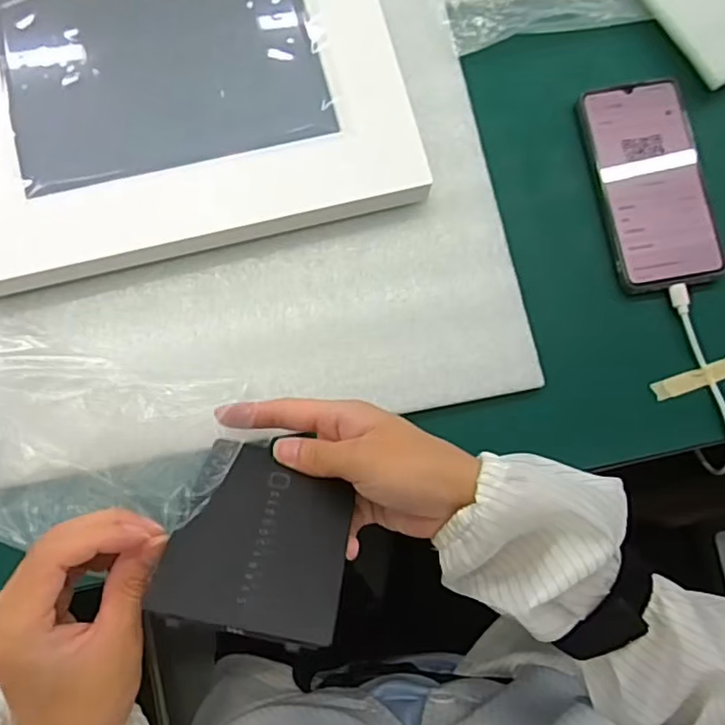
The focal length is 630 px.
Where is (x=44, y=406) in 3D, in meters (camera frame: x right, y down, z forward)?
(-0.190, 0.028, 0.363)

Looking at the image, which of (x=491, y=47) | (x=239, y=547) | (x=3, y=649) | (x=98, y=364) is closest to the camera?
(x=3, y=649)

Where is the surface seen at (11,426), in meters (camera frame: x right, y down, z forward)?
(-0.202, 0.039, 0.347)

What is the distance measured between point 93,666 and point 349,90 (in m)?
0.371

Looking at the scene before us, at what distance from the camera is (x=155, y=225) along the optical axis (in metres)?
0.416

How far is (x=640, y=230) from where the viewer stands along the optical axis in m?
0.447

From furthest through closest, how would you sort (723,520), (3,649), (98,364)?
(723,520) → (98,364) → (3,649)

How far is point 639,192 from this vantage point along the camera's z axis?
1.485 ft

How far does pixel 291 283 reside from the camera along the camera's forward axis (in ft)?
1.374

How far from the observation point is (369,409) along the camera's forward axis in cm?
33.4

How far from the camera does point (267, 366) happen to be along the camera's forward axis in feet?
1.327

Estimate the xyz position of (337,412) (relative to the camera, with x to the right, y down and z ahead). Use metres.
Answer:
(-0.015, 0.029, 0.337)

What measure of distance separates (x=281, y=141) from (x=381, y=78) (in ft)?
0.251

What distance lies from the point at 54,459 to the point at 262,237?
192mm

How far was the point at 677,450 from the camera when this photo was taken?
42.4cm

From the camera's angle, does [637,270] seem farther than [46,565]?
Yes

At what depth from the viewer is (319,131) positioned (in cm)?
43.0

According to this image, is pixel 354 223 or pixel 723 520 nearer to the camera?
pixel 354 223

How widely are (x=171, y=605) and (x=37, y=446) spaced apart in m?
0.149

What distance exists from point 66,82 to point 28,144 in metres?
0.048

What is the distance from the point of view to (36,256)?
395mm

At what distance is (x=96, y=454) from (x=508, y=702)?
30.2cm

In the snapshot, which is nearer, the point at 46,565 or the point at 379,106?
the point at 46,565
